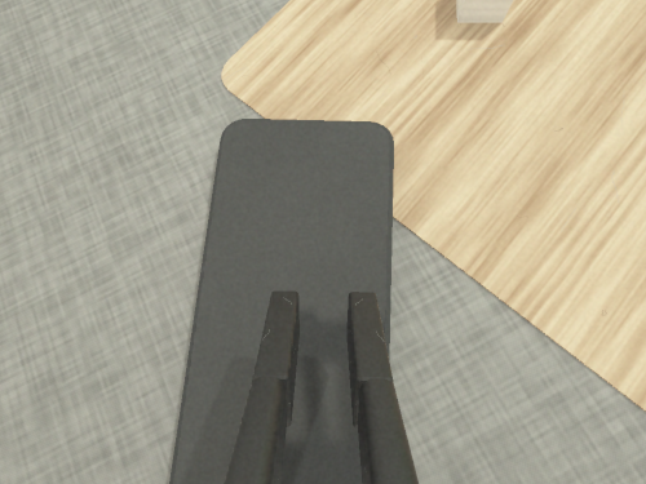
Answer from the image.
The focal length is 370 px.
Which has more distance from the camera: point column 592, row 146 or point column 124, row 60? Point column 124, row 60 sits farther back.
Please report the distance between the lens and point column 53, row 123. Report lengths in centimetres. It's 16.5 centimeters away.
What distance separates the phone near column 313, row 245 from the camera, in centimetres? Roughly 13.5 centimeters.
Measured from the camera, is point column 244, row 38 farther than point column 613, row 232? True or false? True
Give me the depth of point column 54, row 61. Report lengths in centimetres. Estimated at 17.4 centimeters.
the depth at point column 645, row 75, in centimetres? Depth: 15.5 centimeters.
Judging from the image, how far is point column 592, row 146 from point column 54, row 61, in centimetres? About 24.0 centimeters.
